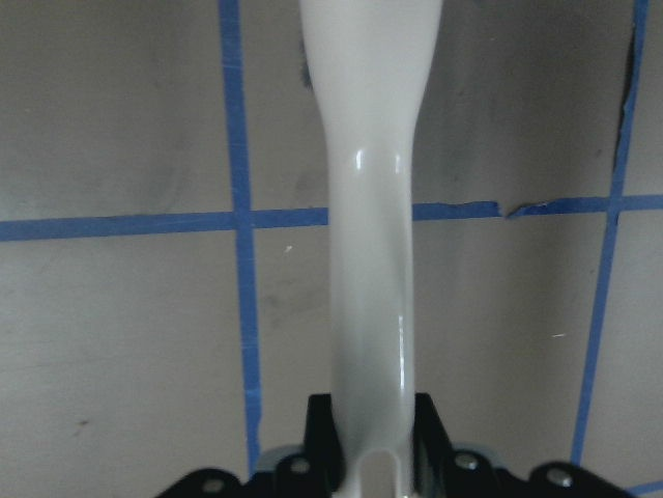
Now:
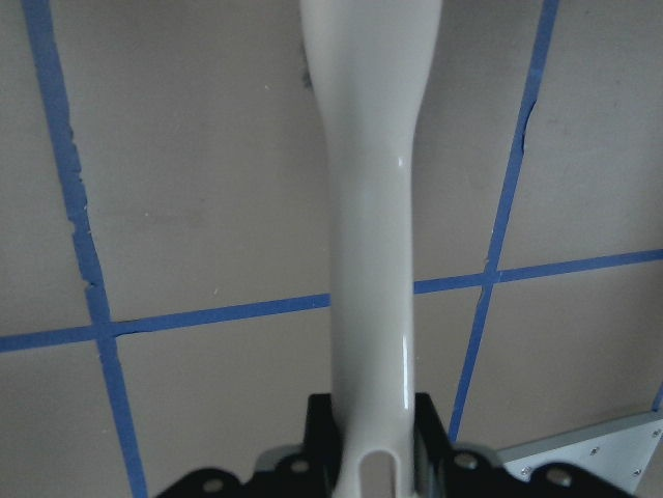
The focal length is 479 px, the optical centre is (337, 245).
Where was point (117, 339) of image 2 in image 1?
out of view
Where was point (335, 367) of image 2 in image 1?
moved
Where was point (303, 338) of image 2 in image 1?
out of view
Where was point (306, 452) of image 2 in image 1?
on the gripper
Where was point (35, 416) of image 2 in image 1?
out of view
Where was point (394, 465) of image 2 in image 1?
moved
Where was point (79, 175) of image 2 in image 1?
out of view
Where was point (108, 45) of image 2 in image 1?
out of view
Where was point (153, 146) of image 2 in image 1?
out of view
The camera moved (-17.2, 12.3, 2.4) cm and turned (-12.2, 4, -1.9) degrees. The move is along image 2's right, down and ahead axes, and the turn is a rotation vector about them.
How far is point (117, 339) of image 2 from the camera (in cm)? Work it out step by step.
Same point in image 1: out of view, so can't triangulate
Depth by eye ≈ 26.7 cm
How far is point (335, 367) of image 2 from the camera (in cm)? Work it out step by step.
Same point in image 1: it moved, so can't triangulate
Depth by eye ≈ 13.7 cm
